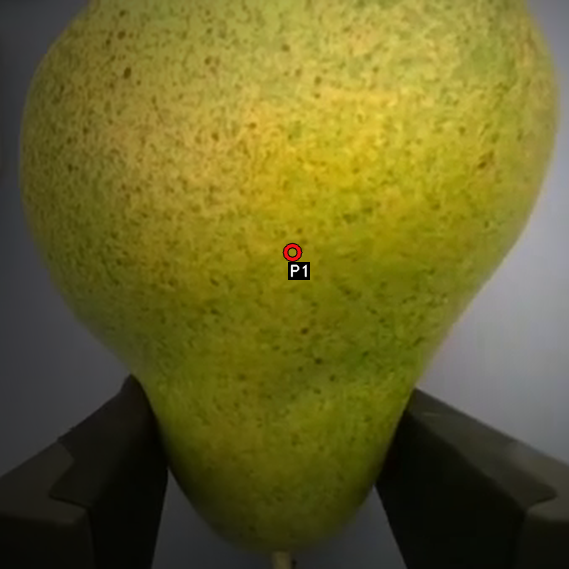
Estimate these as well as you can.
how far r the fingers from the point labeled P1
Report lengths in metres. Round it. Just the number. 0.05
